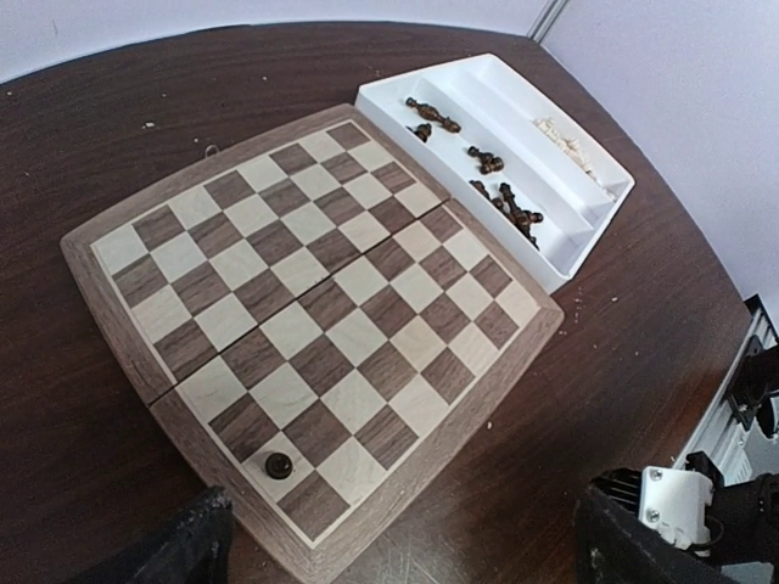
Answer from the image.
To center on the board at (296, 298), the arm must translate left.
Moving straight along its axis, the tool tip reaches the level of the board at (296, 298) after 18 centimeters.
